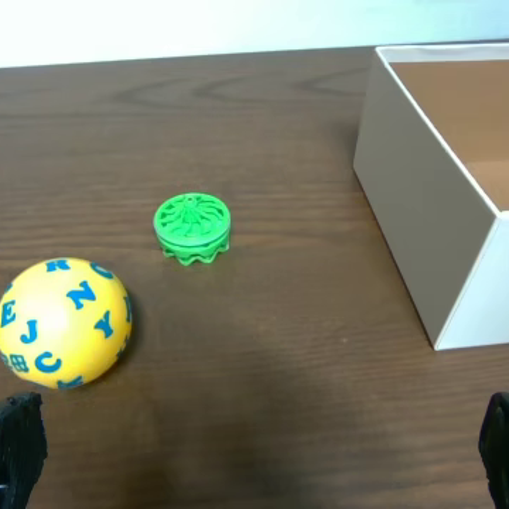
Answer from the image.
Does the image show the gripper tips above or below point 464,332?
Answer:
below
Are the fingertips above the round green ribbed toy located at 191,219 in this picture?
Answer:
no
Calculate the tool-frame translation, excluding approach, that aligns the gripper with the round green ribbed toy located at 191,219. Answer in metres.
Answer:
0.044 m to the left, then 0.043 m down
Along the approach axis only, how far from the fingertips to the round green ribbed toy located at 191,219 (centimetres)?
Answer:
approx. 21.8 cm
